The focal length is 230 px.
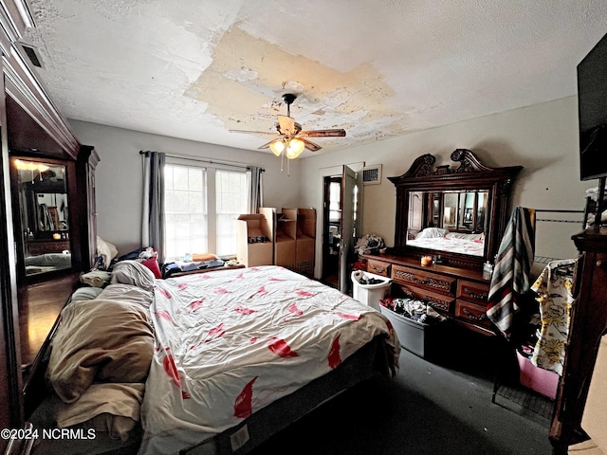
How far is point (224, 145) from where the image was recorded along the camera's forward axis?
4.06 meters

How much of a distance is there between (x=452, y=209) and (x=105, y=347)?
3.41 m

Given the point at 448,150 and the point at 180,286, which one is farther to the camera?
the point at 448,150

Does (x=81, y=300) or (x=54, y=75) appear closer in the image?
(x=81, y=300)

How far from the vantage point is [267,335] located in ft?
5.07

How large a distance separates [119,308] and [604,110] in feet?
8.31

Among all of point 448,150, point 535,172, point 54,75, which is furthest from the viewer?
point 448,150

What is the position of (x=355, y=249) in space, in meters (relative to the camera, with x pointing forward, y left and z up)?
(3.86, -0.85, -0.37)

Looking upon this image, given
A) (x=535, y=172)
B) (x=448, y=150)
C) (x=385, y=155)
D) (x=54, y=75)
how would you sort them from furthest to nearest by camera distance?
1. (x=385, y=155)
2. (x=448, y=150)
3. (x=535, y=172)
4. (x=54, y=75)

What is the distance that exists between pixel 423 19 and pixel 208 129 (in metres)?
2.79

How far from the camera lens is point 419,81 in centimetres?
195

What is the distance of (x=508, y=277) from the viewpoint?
1.83 meters

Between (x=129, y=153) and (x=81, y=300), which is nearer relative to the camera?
(x=81, y=300)

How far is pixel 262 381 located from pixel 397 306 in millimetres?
1932

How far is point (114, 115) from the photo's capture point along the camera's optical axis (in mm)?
2797

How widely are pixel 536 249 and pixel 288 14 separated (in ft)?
9.79

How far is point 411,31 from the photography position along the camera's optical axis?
1.40m

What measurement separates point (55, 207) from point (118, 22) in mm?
1483

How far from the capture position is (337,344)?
1.52 meters

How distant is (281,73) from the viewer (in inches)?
72.9

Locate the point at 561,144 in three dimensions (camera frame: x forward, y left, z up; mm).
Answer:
(2184, -2399, 773)

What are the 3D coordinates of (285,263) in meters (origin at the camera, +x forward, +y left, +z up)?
(4.30, 0.34, -0.65)

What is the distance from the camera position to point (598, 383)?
0.63 m
